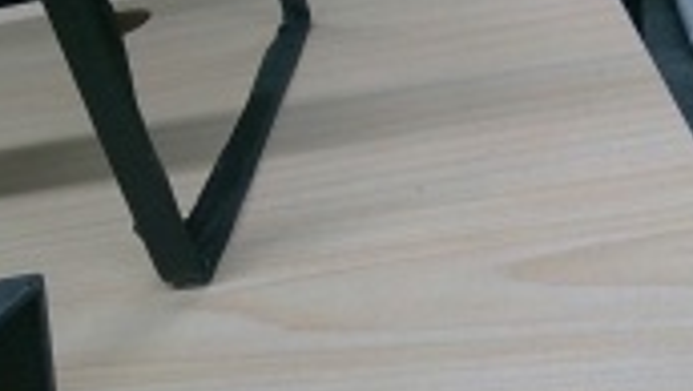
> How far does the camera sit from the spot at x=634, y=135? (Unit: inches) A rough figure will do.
10 in.
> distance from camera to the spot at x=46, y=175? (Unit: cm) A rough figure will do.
33 cm.
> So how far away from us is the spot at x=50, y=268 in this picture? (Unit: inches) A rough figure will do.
10 in.
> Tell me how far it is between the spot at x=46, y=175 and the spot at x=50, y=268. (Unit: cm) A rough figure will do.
7 cm.
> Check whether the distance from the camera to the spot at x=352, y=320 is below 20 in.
Yes.
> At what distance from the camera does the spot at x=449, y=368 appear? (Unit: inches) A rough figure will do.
7 in.
